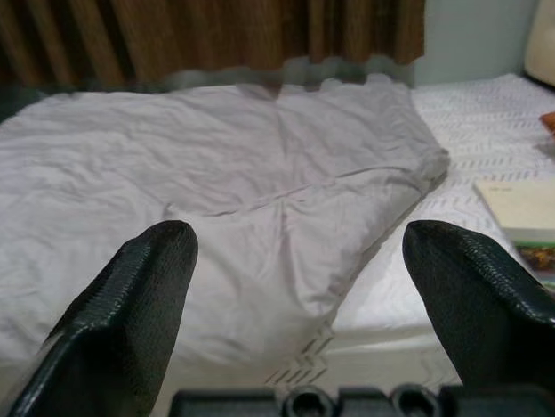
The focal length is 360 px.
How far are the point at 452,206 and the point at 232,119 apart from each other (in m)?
0.633

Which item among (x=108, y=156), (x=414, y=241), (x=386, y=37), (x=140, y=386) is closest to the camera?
(x=140, y=386)

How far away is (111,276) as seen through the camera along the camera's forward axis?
2.72 inches

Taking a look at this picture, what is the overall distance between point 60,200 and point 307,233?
1.690ft

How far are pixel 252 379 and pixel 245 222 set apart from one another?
22.5cm

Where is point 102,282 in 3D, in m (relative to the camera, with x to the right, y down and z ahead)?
(-0.033, 0.014, 0.067)

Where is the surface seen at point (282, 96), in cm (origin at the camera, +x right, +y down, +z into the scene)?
(1.5, -35.4, 114.1)

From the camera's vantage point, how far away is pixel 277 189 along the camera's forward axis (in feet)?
2.317

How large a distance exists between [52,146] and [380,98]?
2.982 ft

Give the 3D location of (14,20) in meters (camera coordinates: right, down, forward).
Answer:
(-0.790, -0.563, 1.081)

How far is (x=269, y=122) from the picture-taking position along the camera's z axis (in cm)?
98.5

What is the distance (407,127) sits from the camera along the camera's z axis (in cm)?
86.4

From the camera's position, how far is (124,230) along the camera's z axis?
24.50 inches

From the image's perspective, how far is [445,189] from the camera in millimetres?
683

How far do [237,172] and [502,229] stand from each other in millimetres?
503

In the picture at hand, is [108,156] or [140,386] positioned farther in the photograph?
[108,156]

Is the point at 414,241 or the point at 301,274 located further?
the point at 301,274

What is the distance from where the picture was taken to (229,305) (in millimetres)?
427

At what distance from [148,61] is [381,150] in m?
0.786

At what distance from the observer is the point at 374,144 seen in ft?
2.672

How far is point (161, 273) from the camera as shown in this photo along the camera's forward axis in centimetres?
7.5

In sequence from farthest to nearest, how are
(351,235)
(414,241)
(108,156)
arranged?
(108,156)
(351,235)
(414,241)

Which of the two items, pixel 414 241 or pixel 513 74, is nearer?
pixel 414 241
